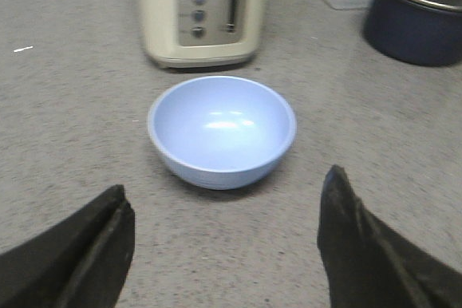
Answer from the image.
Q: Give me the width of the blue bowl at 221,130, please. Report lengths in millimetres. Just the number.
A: 129
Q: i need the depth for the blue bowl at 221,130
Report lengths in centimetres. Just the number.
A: 41.1
